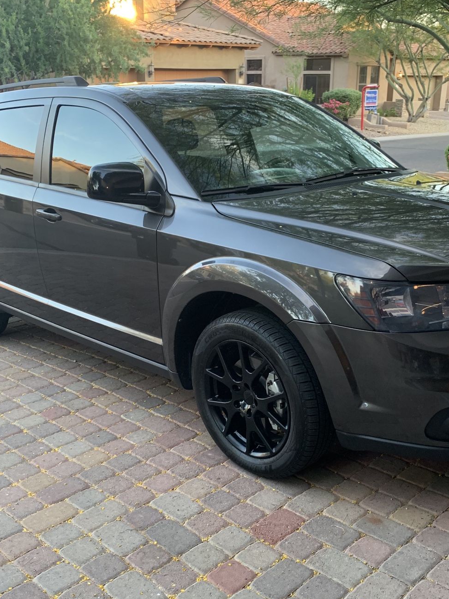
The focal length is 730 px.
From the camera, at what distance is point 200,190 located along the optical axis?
12.2ft

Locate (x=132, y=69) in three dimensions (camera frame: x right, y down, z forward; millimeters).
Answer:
(-3849, -9593, 31563)

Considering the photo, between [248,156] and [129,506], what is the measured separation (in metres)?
1.94

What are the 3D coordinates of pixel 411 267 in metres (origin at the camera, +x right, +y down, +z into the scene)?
(0.73, -0.12, 2.89)

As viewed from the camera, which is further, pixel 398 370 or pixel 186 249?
pixel 186 249

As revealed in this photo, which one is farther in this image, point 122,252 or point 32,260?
point 32,260

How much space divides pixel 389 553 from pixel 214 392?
1.20 m

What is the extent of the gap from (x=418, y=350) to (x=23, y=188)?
2.96m

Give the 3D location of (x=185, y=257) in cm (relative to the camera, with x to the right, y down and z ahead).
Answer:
(-19, -21, 365)

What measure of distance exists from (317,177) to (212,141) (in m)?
0.60

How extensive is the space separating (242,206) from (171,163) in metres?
0.50

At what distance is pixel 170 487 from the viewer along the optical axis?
353 cm

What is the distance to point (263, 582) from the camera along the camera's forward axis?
2.79 metres

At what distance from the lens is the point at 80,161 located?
4349mm

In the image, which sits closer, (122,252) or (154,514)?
(154,514)

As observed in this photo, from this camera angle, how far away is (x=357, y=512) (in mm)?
3249

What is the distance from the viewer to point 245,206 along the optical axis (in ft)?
11.7

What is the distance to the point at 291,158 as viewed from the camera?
415 centimetres

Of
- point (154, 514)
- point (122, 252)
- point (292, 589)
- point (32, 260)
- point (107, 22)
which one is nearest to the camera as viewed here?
point (292, 589)

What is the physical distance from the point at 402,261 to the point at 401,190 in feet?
3.41

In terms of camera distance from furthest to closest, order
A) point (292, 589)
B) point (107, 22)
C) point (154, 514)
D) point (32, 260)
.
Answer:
point (107, 22) > point (32, 260) > point (154, 514) > point (292, 589)

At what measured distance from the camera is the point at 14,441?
4073 mm

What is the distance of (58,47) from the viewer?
2684 cm
